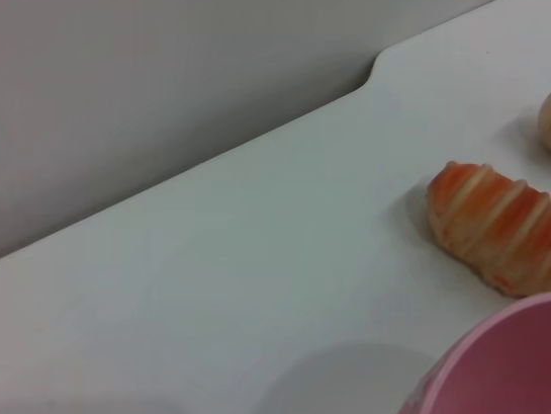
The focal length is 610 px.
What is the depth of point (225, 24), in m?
0.361
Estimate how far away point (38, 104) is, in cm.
31.3
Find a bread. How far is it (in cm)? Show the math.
Pixel: (495, 228)
Edges: (488, 166), (488, 284)
Size in the image = 284 - 166 = 118 px
Real size ~ 6.8 cm
Distance from the camera = focal length * real size / size in the image = 610 * 6.8 / 118 = 35.2 cm
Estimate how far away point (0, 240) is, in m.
0.360
